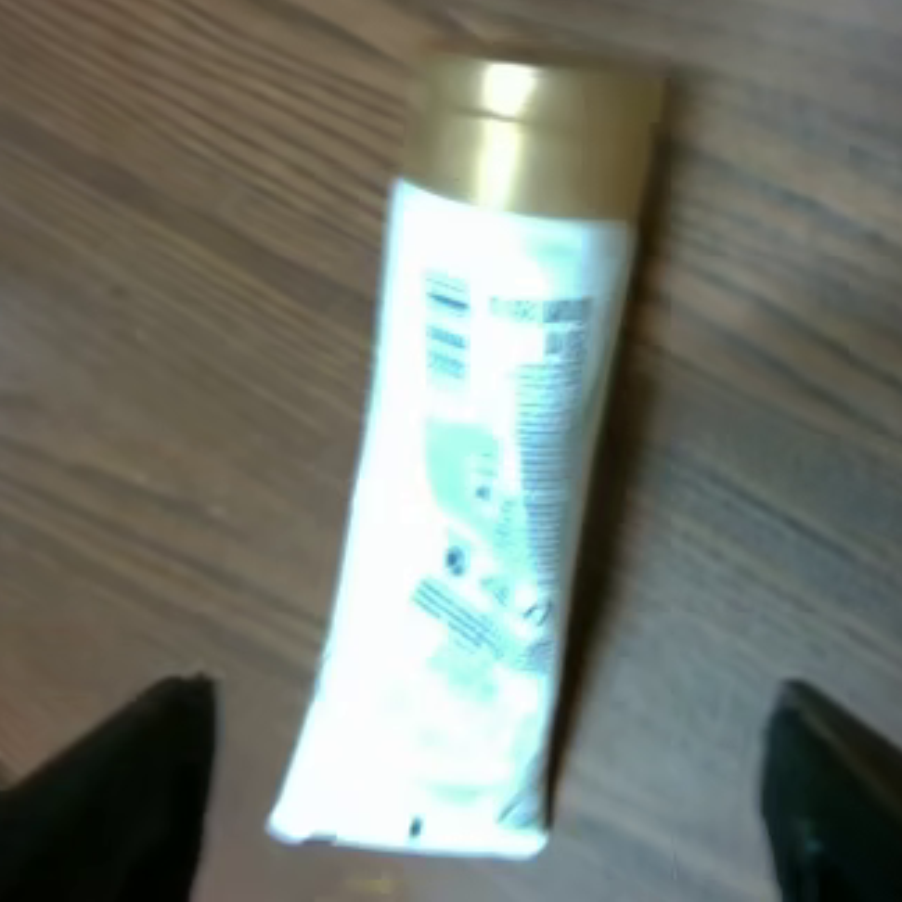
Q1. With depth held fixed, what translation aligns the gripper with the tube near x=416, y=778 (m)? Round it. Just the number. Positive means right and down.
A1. [-0.02, 0.11]

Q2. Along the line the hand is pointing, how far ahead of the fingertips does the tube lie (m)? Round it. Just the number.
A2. 0.09

